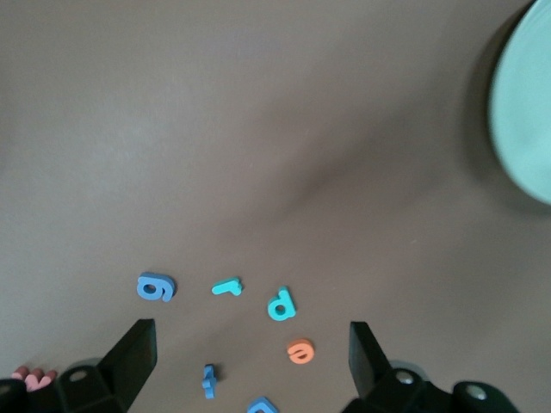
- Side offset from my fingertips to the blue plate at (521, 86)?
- 21.6 cm to the right
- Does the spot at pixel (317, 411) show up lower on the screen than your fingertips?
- yes
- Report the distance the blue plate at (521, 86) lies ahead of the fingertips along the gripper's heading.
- about 12.8 cm
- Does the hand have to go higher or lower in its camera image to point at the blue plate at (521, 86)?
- up
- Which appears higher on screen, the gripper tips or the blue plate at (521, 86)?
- the blue plate at (521, 86)
